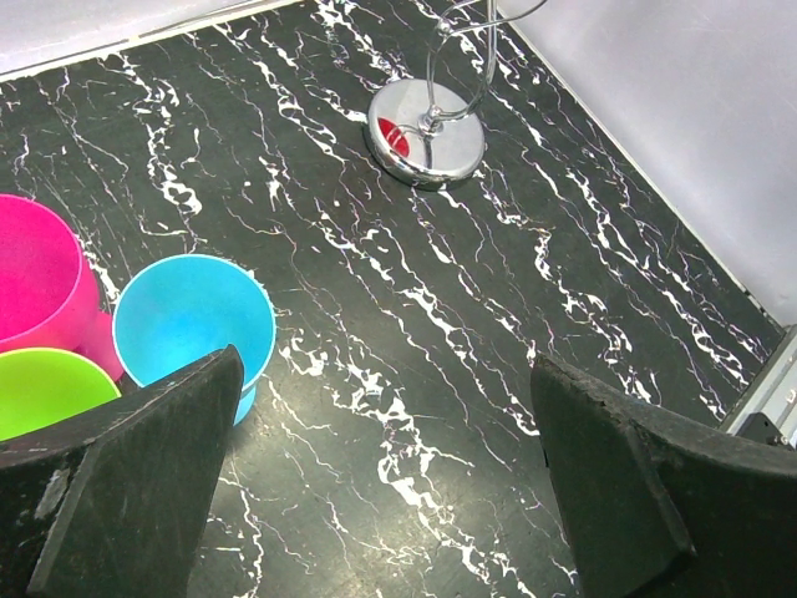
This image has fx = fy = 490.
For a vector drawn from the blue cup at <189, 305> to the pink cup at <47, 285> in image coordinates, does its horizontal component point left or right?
Left

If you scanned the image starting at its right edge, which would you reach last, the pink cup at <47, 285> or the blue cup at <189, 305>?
The pink cup

